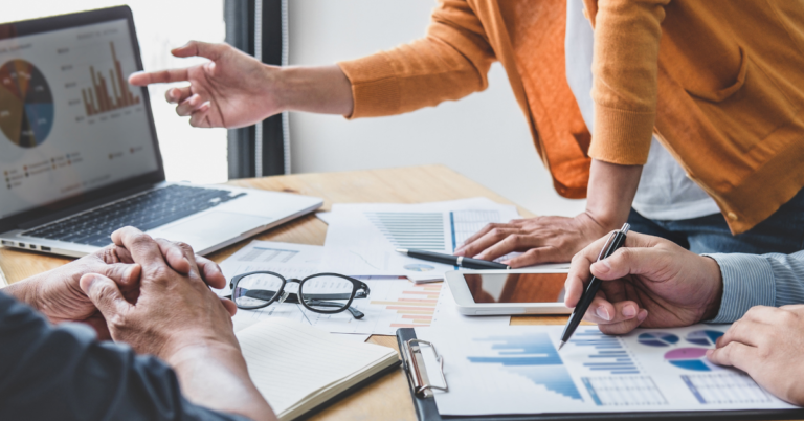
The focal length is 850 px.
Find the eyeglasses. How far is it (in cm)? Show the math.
Position in the image: (308, 291)
Edge pixels: (231, 288), (367, 294)
Apparent size = √((367 − 231)² + (294 − 288)²) = 136 px
True size ≈ 13.4 cm
Distance from the camera = focal length × true size / apparent size = 850 × 13.4 / 136 = 83.8 cm
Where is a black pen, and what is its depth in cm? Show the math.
Position in the image: (593, 285)
Edge pixels: (559, 350), (626, 223)
Apparent size = √((626 − 559)² + (350 − 223)²) = 144 px
True size ≈ 12.6 cm
Distance from the camera = focal length × true size / apparent size = 850 × 12.6 / 144 = 74.4 cm
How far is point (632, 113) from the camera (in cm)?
90.4
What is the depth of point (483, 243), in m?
0.95
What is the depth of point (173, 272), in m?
0.73
